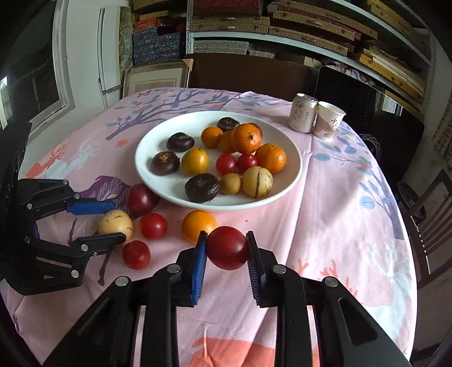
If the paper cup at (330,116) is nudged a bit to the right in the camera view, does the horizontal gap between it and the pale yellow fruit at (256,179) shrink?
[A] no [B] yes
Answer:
A
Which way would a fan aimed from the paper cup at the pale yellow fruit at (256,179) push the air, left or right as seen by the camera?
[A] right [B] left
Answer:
B
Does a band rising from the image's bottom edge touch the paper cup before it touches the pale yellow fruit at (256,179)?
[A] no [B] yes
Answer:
A
